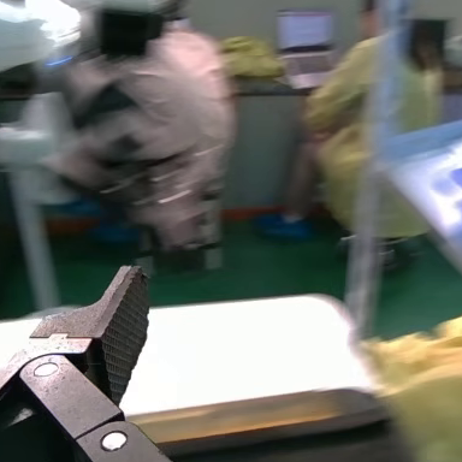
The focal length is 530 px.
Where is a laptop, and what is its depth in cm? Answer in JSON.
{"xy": [306, 28], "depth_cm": 259.6}
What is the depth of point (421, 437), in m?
0.68
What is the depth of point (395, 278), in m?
2.50
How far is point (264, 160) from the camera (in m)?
2.73
